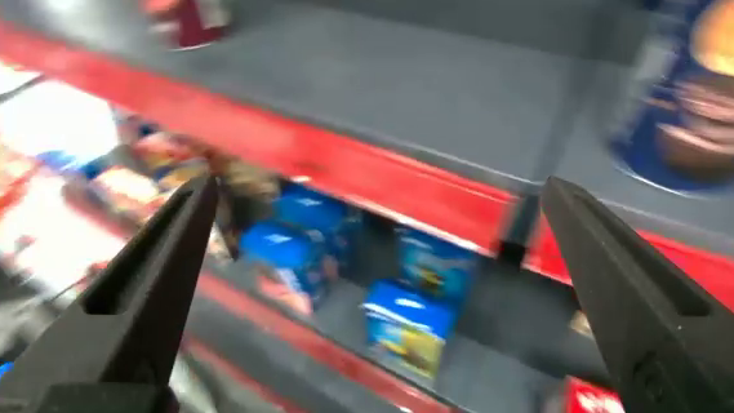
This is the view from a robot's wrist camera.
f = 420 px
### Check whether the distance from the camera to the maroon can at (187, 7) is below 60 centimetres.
yes

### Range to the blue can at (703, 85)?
about 18.1 centimetres

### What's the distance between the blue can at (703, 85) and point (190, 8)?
about 34.0 centimetres

